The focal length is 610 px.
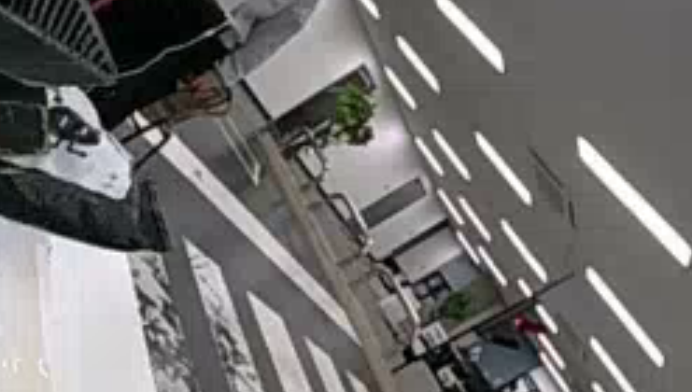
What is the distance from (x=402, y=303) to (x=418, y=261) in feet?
2.185

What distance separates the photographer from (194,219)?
3.942 metres

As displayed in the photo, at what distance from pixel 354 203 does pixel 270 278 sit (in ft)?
13.355

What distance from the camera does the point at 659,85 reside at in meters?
3.560

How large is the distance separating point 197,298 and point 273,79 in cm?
576.8

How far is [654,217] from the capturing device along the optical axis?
4.392m

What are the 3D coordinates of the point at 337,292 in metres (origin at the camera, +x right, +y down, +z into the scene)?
(-0.110, 1.208, 7.498)

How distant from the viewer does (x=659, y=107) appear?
367.0 cm

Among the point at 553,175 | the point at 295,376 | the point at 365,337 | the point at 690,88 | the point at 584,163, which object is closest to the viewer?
the point at 690,88

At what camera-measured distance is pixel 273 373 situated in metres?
3.532

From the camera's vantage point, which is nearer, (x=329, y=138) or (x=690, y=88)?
(x=690, y=88)

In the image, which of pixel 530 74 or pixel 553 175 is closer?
pixel 530 74

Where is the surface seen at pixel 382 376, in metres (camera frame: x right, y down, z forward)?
(0.411, 2.067, 6.815)

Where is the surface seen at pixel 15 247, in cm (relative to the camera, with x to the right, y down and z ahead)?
(-30.4, 4.8, 54.8)

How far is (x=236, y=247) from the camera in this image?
176.63 inches

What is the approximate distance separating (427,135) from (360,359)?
11.077 ft

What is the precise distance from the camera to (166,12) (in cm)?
214.3

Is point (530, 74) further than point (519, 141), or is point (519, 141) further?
point (519, 141)

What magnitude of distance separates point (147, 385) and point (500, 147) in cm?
699.0

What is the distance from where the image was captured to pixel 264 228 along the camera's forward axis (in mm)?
5891

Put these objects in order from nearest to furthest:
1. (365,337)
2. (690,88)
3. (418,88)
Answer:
(690,88) < (365,337) < (418,88)

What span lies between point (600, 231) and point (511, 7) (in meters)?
2.241

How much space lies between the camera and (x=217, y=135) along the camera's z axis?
6.389 meters
